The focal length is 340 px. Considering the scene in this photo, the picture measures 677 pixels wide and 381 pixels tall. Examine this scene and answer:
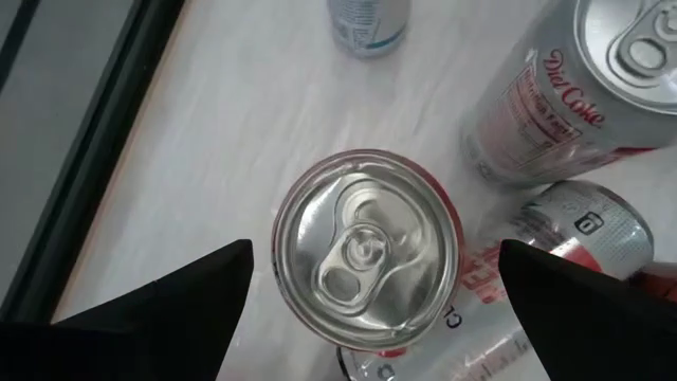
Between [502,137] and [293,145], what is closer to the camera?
[502,137]

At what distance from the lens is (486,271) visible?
0.17 metres

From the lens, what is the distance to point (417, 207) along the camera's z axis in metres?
0.10

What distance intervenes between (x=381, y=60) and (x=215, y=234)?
0.17 meters

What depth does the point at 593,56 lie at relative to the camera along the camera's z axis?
102mm

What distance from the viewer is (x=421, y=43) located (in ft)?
0.78

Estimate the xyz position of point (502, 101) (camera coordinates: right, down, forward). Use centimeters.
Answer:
(6.9, -4.0, 14.6)

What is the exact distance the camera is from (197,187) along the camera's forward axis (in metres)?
0.24

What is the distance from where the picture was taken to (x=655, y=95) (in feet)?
0.33

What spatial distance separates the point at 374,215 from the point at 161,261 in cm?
19.8

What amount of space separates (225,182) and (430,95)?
0.15 meters

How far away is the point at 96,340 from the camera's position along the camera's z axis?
0.05 metres

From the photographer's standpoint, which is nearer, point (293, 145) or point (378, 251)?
point (378, 251)

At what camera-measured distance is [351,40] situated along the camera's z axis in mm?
213

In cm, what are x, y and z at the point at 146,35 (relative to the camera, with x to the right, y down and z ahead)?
(-14.0, -11.3, 24.2)

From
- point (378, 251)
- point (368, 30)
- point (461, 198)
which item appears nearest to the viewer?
point (378, 251)

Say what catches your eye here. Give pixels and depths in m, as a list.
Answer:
- Diet Coke can [578,86]: 0.104 m
- upright red can [364,254]: 0.100 m

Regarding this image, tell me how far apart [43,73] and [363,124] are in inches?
47.17
